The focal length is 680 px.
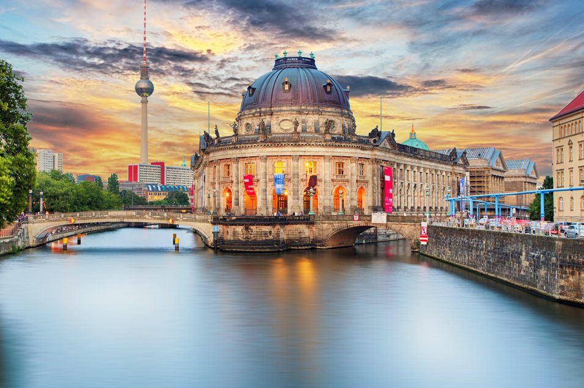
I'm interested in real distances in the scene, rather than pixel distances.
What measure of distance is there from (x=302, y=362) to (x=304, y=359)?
1.61 feet

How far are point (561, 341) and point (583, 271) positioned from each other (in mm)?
7523

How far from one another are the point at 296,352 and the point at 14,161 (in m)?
32.9

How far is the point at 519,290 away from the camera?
50.2 m

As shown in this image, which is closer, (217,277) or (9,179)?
(9,179)

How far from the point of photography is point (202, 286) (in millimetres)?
57015

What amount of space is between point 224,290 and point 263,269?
48.7 feet

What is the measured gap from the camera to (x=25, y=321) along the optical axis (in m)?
40.7

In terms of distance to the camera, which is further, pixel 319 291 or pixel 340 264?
pixel 340 264

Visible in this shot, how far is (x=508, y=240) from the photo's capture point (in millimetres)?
53141

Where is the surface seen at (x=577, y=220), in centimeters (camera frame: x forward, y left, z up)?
(7777, -3169, -295)

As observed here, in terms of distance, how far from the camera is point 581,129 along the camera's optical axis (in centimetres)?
8061

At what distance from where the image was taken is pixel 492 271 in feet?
188

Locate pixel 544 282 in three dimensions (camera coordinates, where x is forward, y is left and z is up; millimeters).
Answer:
(45737, -16478, -5810)

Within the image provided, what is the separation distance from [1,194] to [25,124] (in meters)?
17.1

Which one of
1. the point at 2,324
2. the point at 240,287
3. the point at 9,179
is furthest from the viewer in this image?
the point at 240,287

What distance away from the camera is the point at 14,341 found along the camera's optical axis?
115 ft

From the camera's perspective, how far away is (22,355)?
32354mm

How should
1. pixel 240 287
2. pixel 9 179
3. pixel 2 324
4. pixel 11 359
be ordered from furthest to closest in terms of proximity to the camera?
pixel 240 287
pixel 9 179
pixel 2 324
pixel 11 359

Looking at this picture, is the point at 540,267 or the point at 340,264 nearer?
the point at 540,267

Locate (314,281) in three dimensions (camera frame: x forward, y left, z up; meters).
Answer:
(60.80, -1.95, -7.75)

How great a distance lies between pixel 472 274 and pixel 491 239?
611cm

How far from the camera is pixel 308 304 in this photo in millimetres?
48267
